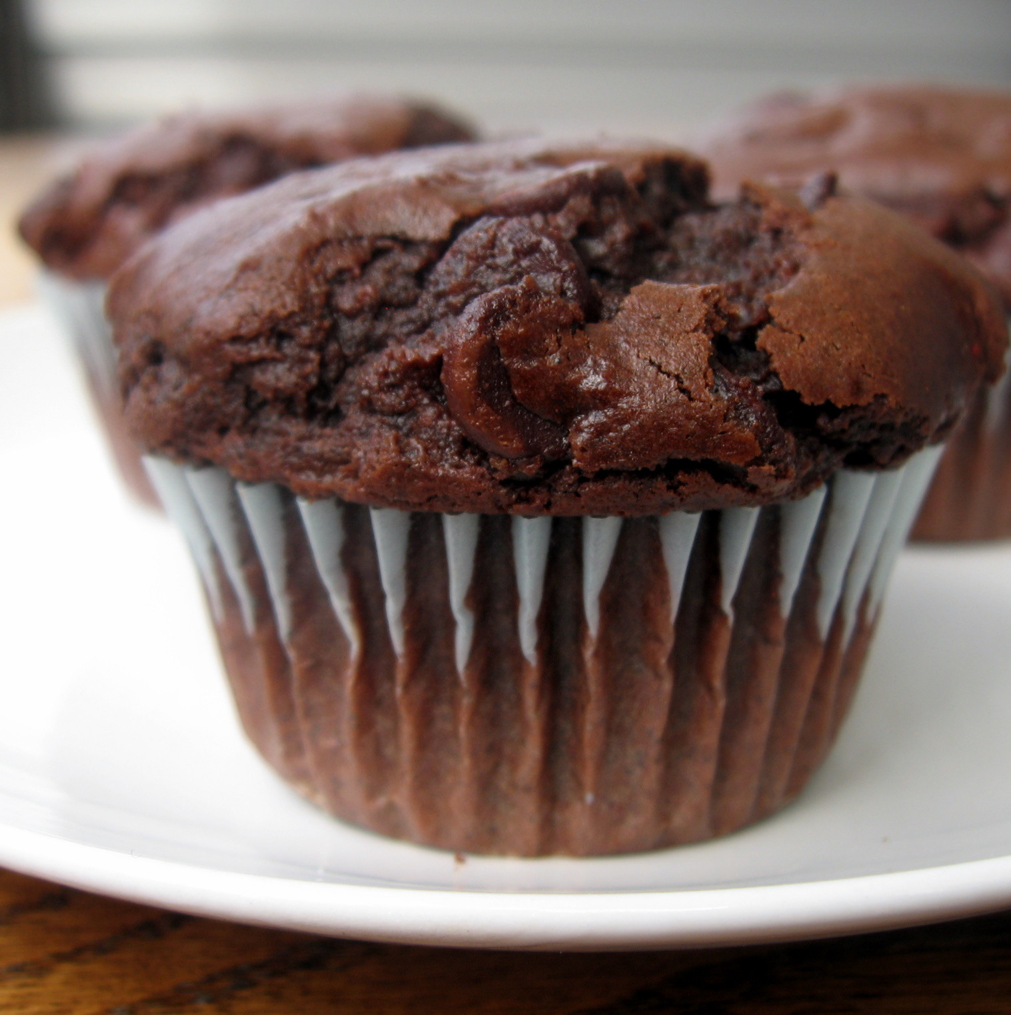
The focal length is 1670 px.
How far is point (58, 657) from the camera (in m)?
0.189
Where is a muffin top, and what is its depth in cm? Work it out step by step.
Location: (544, 336)
Edges: (118, 330), (1001, 336)
Size in pixels = √((1001 - 118)² + (336 - 330)²) = 883 px
True size ≈ 7.5 cm
Distance from the camera = focal length · true size / size in pixels = 1670 · 7.5 / 883 = 14.2 cm
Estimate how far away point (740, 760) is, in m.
0.157
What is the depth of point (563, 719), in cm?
15.3
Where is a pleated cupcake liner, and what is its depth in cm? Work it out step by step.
Location: (542, 655)
Edges: (225, 655), (864, 655)
Size in pixels = 864 - 225 = 639 px
True size ≈ 5.9 cm
Distance from the camera = focal length · true size / size in pixels = 1670 · 5.9 / 639 = 15.4 cm
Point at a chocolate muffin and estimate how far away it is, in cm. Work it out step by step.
Location: (546, 476)
Edges: (151, 470), (924, 482)
Size in pixels = √((924 - 151)² + (482 - 470)²) = 773 px
True size ≈ 6.8 cm
Distance from the camera = focal length · true size / size in pixels = 1670 · 6.8 / 773 = 14.7 cm
